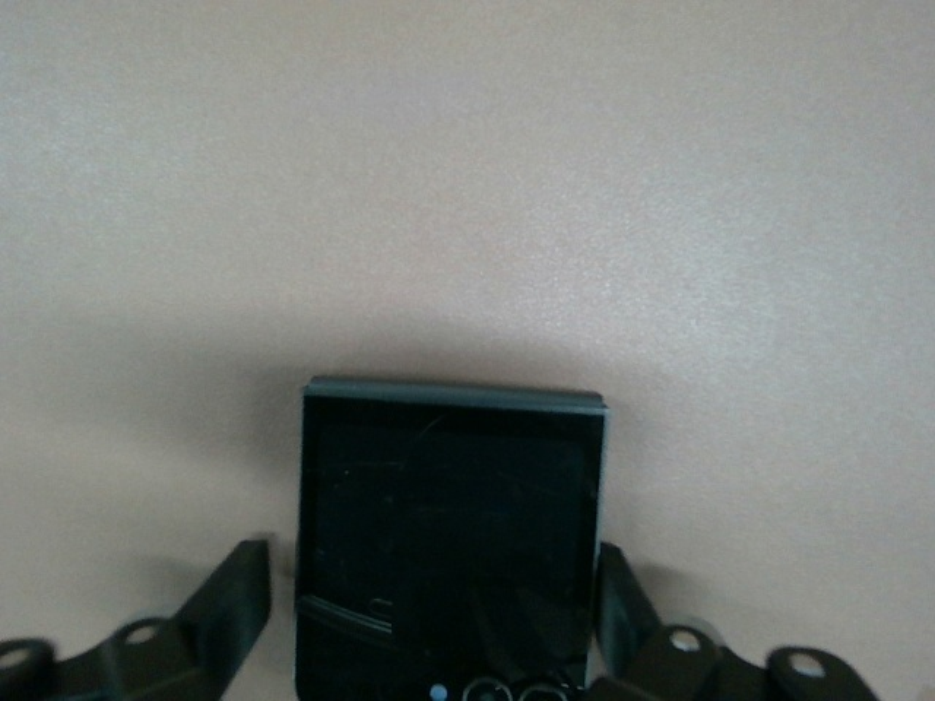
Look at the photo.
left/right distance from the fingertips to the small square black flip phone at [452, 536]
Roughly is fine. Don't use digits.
right by six millimetres

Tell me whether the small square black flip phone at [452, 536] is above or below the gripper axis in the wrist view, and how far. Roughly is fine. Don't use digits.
up by twenty-one millimetres

